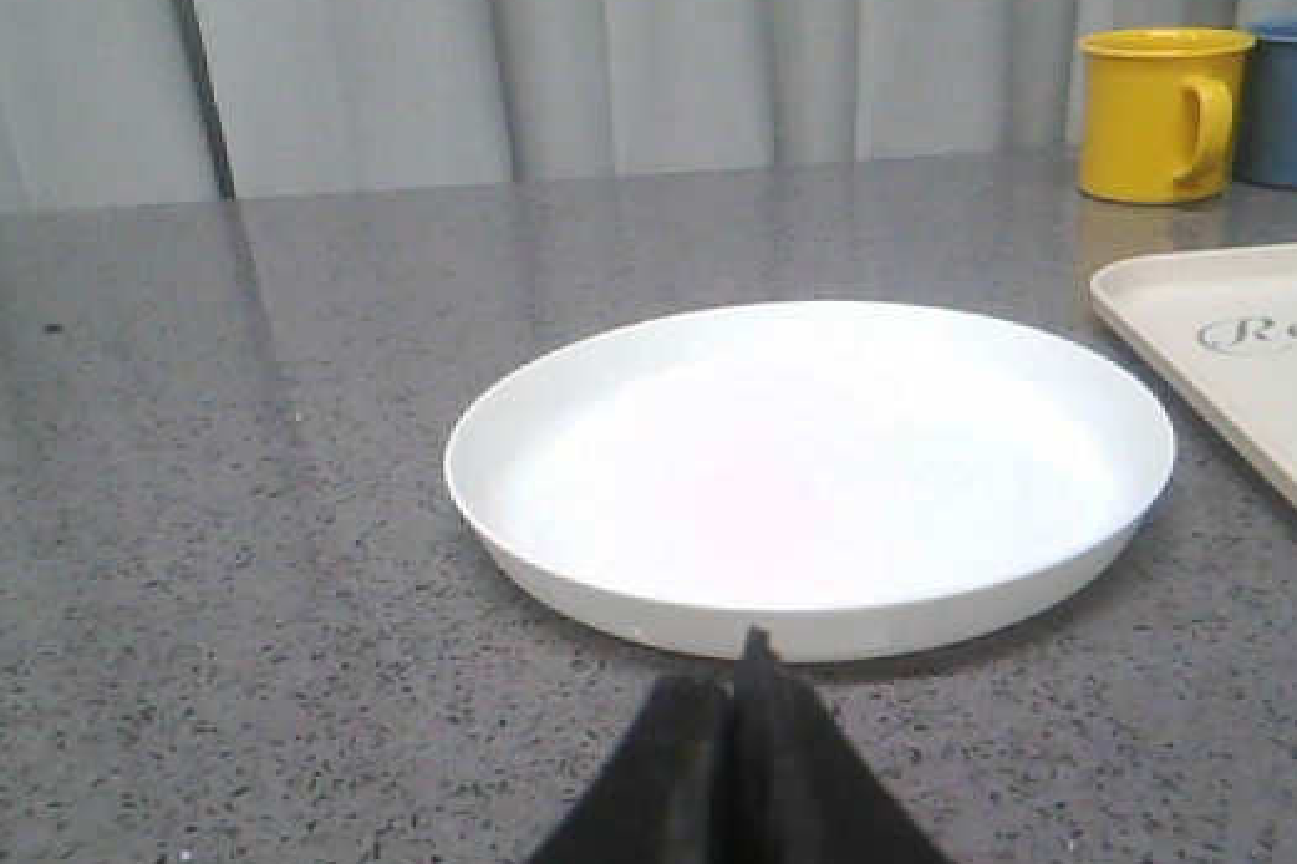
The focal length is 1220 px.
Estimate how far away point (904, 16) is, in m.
0.664
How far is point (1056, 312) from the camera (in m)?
0.449
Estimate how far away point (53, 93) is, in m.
0.640
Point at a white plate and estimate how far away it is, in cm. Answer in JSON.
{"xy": [810, 469], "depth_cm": 33.7}
